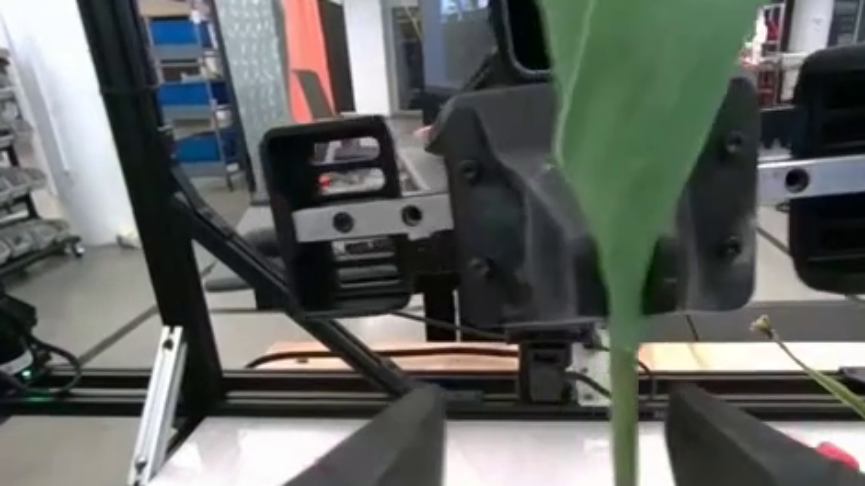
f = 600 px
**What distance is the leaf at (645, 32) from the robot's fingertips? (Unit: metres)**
Something like 0.064 metres.

